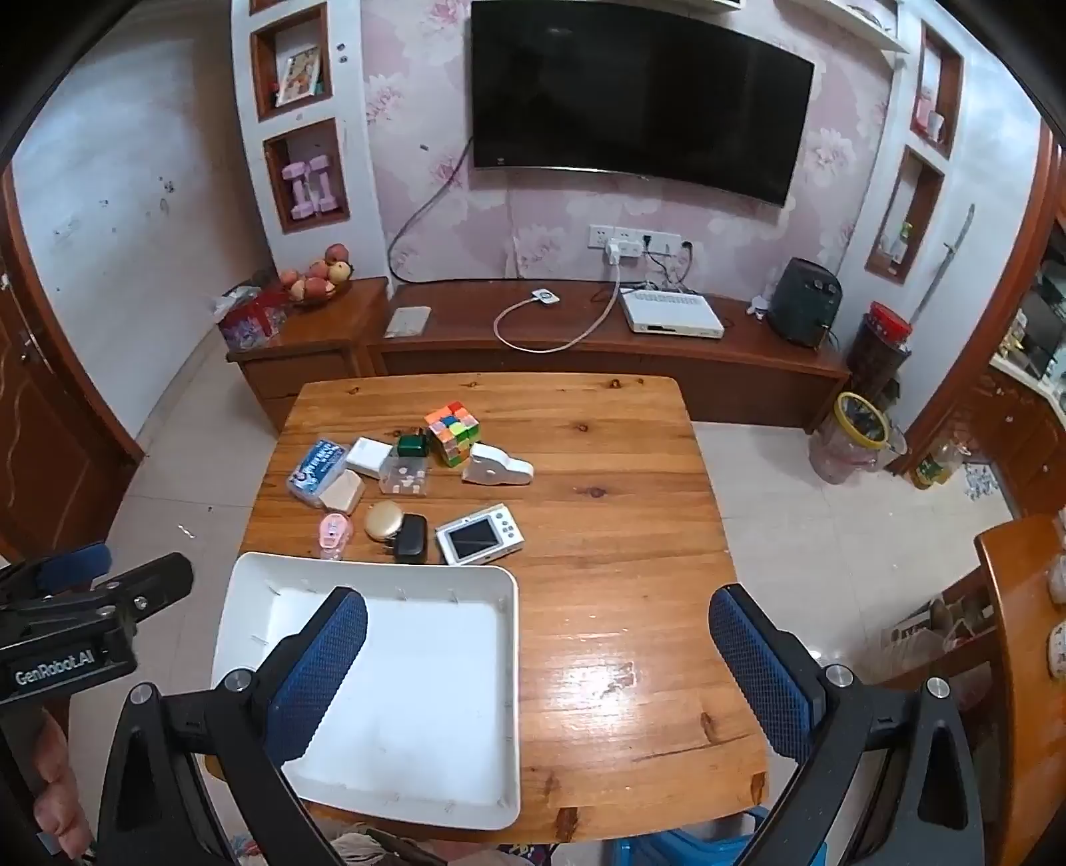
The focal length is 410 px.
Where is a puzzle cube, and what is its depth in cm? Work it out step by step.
Location: (453, 428)
Opposite edges: (434, 444), (476, 420)
Span in the image = √((476 - 434)² + (444 - 420)²) = 48 px
Real span ≈ 6.1 cm
Distance from the camera = focal length × real span / span in the image = 410 × 6.1 / 48 = 52.1 cm
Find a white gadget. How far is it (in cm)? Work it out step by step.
Location: (483, 536)
Opposite edges: (442, 552), (515, 523)
Span in the image = √((515 - 442)² + (552 - 523)²) = 79 px
Real span ≈ 8.8 cm
Distance from the camera = focal length × real span / span in the image = 410 × 8.8 / 79 = 45.7 cm
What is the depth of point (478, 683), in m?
0.375
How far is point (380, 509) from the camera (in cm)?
47.5
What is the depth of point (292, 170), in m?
0.895
